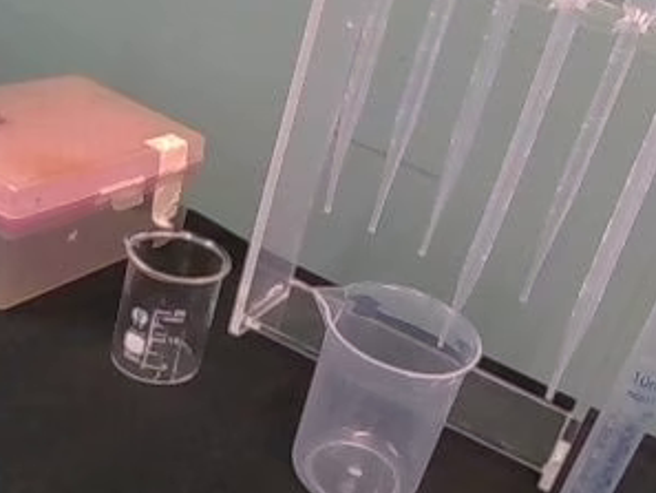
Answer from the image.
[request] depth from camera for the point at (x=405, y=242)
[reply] About 28.3 inches.
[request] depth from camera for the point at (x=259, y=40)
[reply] About 28.9 inches.
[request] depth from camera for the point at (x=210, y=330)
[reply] About 15.4 inches.
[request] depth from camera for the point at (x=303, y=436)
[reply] About 12.5 inches.
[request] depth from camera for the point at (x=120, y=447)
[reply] About 12.5 inches.
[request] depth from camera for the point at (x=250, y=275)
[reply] About 15.1 inches.
